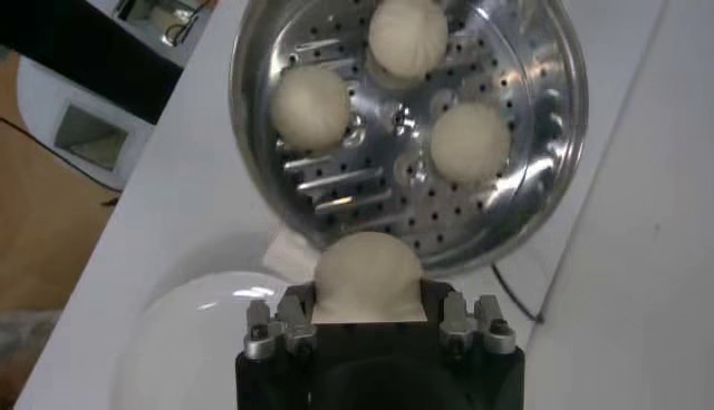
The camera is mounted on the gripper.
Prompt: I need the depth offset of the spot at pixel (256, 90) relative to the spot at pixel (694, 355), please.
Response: About -19.3 cm.

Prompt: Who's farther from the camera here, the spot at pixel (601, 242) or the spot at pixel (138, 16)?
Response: The spot at pixel (138, 16).

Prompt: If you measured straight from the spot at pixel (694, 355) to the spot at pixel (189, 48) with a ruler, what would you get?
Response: About 129.5 cm.

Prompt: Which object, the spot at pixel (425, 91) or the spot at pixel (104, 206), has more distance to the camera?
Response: The spot at pixel (104, 206).

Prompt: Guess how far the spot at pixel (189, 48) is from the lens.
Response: About 104.6 cm.

